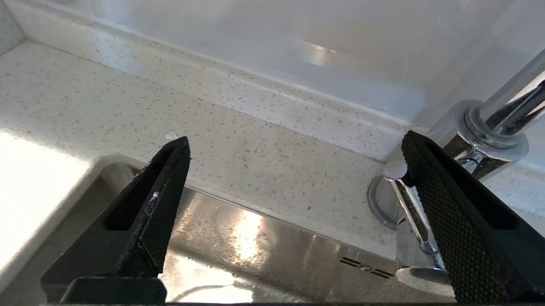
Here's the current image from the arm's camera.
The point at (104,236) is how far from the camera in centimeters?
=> 6.9 centimeters.
